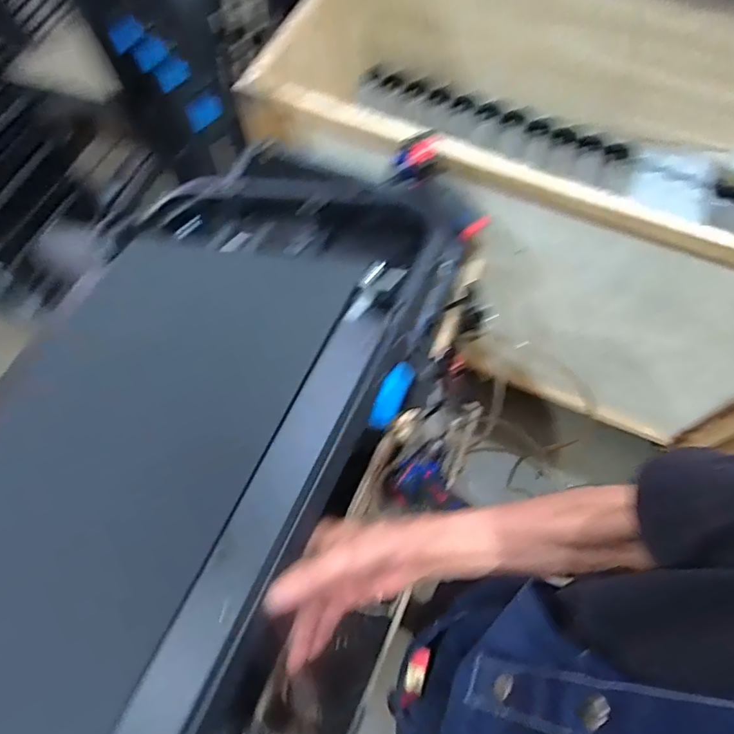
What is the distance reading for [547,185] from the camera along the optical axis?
88.5 centimetres

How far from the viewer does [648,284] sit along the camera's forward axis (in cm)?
105.2

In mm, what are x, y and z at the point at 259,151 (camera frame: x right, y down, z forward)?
(-208, -422, 1043)

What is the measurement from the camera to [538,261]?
126.4 centimetres

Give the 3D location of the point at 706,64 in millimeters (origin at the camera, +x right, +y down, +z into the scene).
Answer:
(774, -684, 1157)

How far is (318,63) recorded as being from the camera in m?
1.296

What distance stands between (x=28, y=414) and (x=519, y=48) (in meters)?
1.381

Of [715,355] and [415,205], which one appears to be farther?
[715,355]

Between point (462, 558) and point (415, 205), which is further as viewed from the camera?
point (415, 205)

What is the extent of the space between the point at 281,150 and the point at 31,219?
87.3 cm

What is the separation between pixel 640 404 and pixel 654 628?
1.275m

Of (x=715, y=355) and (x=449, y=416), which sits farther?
(x=715, y=355)

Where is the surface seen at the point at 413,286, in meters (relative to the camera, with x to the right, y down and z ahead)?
(0.048, -0.079, 0.515)

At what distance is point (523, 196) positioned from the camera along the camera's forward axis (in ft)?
3.045

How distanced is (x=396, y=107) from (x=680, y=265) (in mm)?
928

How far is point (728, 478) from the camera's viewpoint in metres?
0.295

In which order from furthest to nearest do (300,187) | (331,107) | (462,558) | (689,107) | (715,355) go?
1. (689,107)
2. (715,355)
3. (331,107)
4. (300,187)
5. (462,558)

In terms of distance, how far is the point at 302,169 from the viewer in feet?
3.511

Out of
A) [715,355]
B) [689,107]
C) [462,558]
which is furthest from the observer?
[689,107]

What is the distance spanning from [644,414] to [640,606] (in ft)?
4.230

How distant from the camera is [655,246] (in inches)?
37.94

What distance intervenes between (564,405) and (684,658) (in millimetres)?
1358

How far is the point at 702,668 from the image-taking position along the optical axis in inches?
7.55
